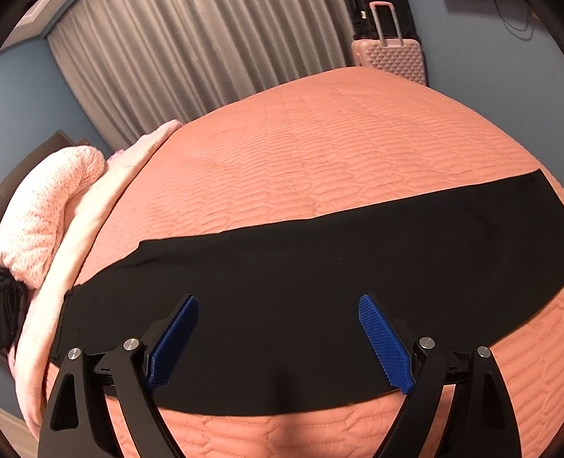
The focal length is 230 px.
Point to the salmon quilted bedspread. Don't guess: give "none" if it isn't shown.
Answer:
(314, 144)
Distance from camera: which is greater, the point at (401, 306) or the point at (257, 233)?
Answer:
the point at (257, 233)
